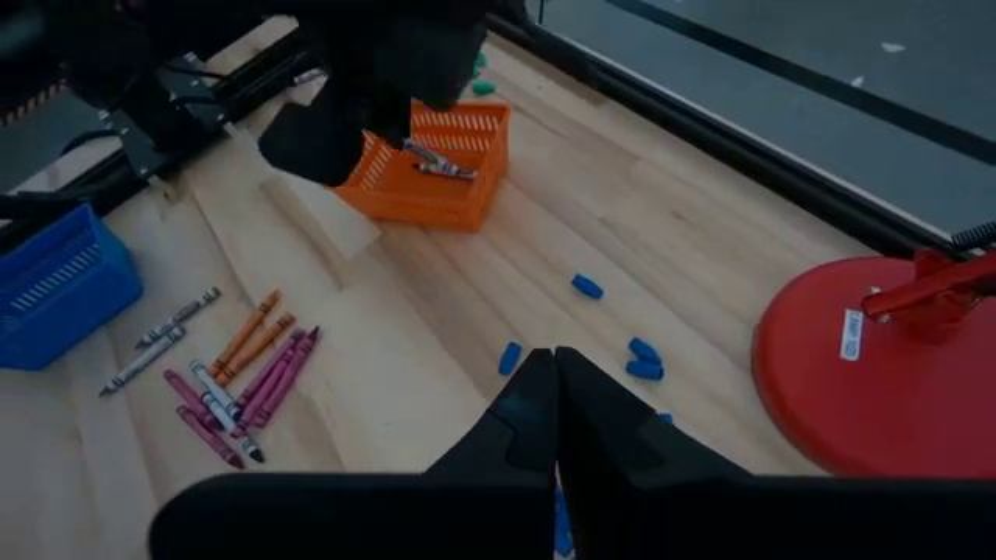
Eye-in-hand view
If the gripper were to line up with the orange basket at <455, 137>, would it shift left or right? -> left
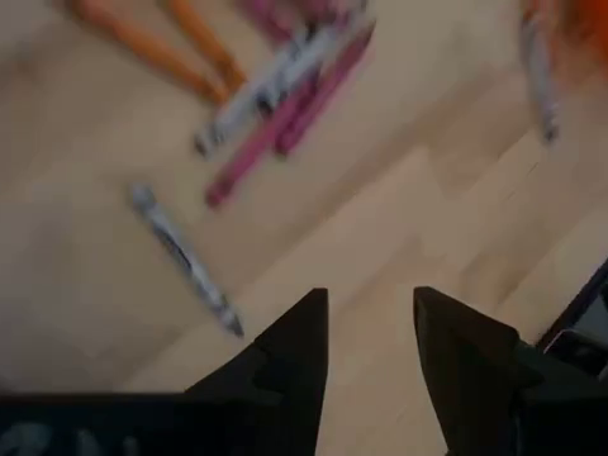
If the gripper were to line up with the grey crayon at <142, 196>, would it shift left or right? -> left
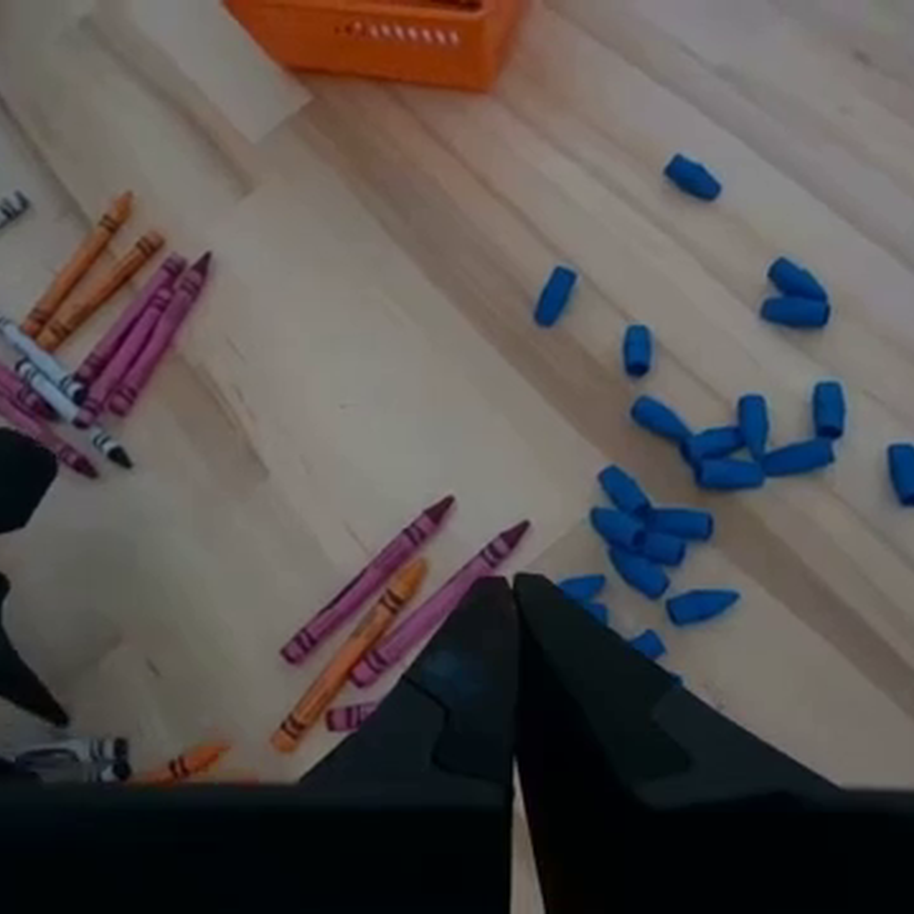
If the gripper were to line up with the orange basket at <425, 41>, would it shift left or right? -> left
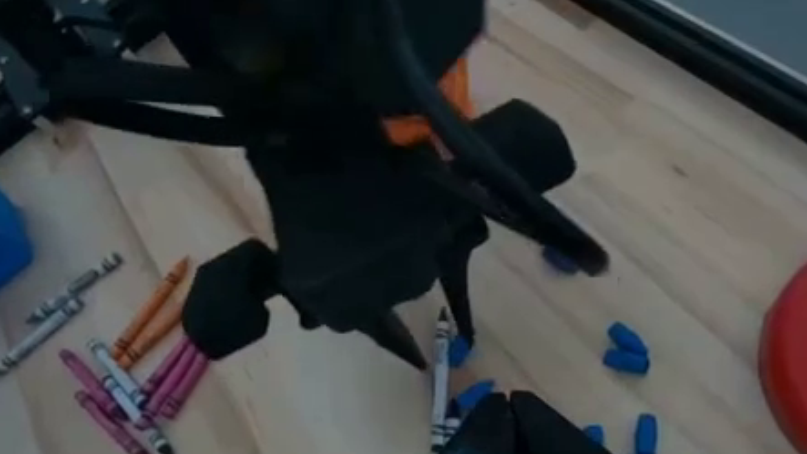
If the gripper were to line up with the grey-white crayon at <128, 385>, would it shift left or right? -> left
